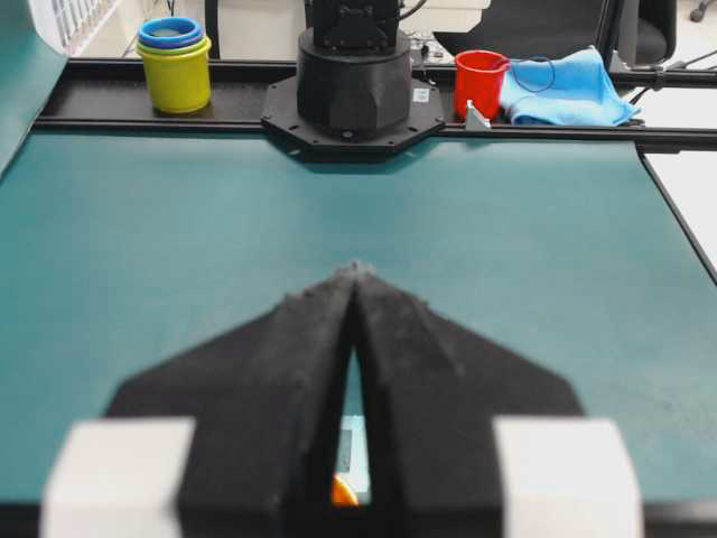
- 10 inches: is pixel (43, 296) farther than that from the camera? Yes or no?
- Yes
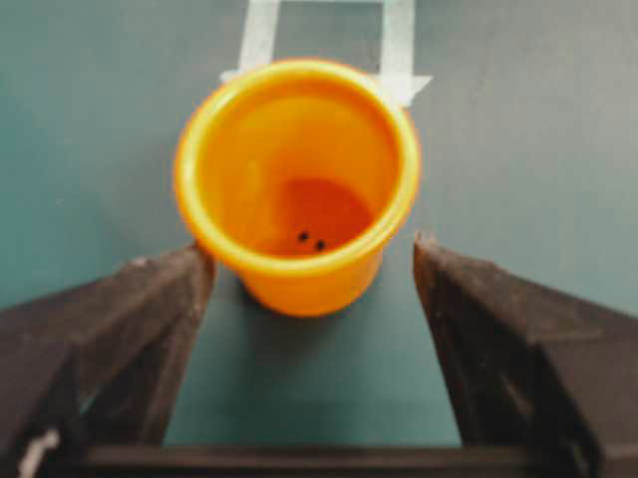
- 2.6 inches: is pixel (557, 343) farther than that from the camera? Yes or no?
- Yes
